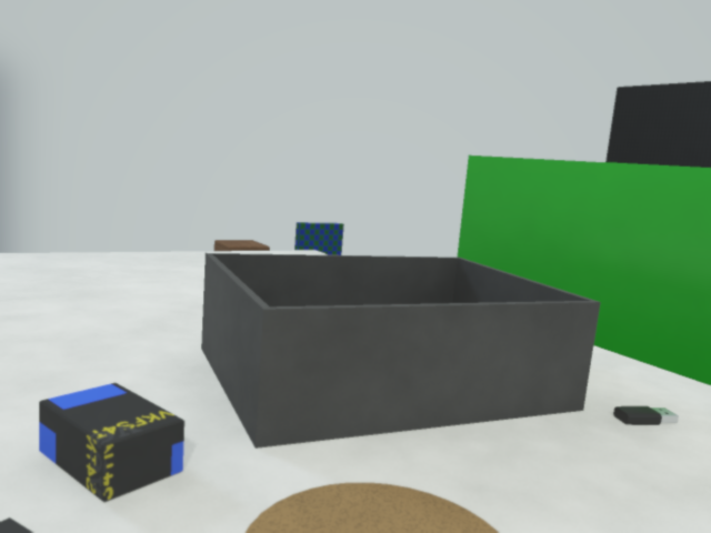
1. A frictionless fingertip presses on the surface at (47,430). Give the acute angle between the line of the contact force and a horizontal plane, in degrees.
0 degrees
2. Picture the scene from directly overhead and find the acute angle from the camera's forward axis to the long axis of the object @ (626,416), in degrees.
77 degrees
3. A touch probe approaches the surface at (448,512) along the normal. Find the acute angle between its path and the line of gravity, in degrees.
0 degrees
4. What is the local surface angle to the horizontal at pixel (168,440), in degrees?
90 degrees
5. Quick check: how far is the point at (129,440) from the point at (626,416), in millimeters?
265 mm
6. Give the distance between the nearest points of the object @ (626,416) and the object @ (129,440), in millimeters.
242 mm
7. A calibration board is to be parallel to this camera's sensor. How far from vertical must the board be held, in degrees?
10 degrees
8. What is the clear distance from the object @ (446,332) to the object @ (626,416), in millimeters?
16 mm
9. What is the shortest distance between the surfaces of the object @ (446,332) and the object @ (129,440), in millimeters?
37 mm
